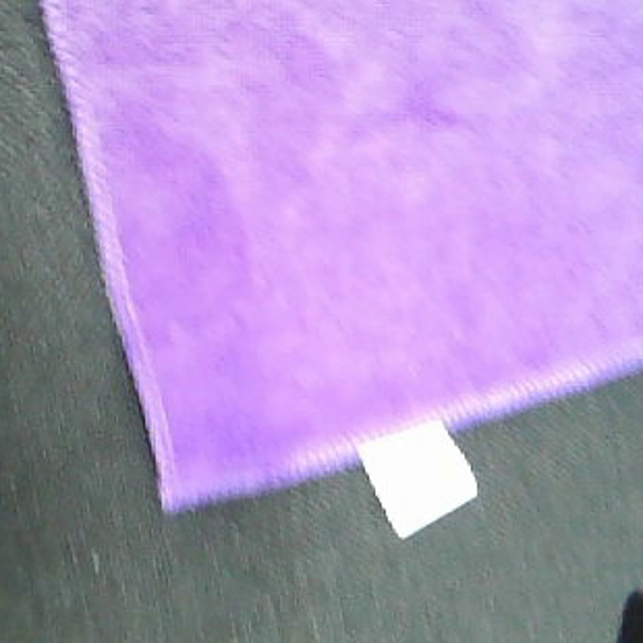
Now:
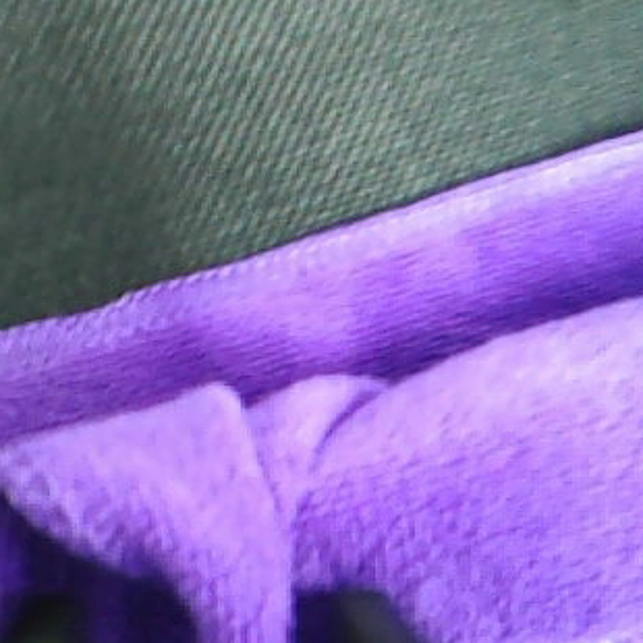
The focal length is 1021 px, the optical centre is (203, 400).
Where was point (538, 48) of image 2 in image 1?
out of view
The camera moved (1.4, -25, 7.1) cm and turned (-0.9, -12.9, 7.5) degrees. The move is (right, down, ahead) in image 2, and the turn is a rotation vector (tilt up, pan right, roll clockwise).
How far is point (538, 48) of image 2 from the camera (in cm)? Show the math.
Same point in image 1: out of view, so can't triangulate
Depth by eye ≈ 16.2 cm
